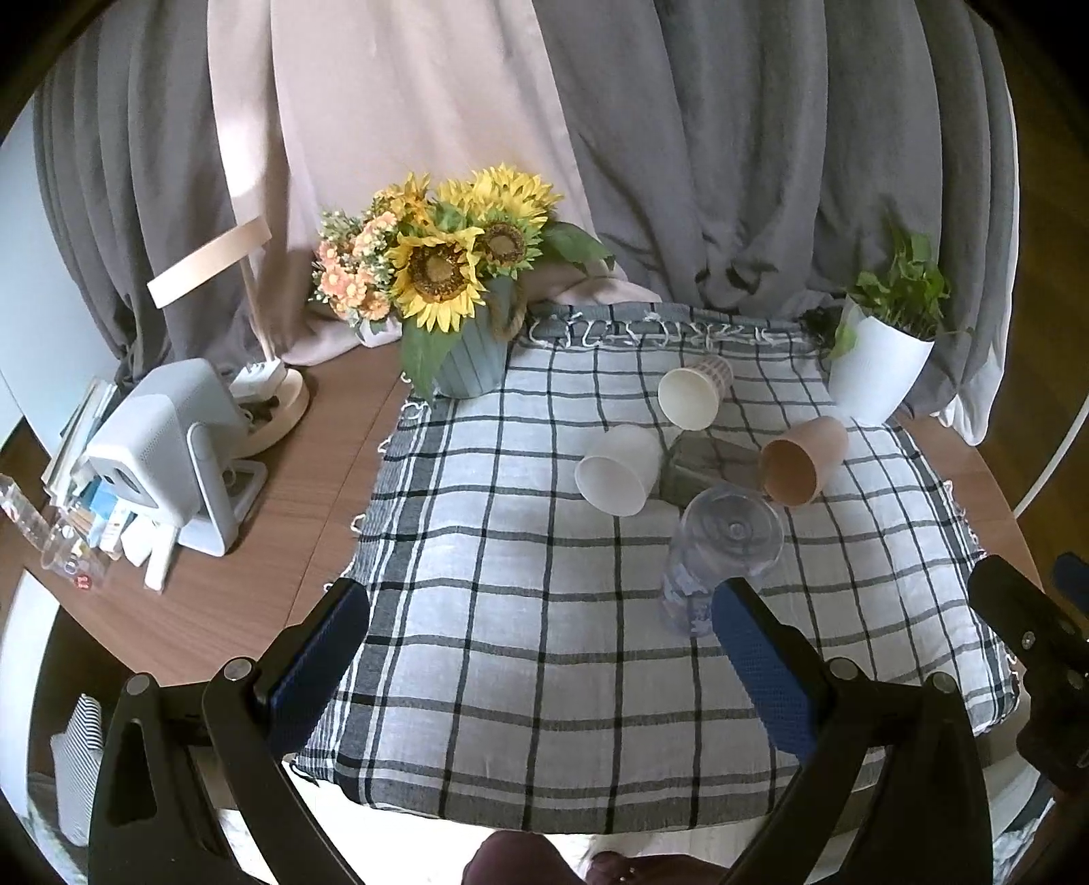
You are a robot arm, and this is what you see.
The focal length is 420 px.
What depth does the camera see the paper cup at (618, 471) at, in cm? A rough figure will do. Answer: 34 cm
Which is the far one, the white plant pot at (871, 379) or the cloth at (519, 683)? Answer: The white plant pot
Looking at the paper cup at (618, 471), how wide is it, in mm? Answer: 62 mm
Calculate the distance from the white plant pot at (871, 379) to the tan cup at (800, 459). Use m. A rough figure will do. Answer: 0.20 m
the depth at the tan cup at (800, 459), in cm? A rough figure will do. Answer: 36 cm
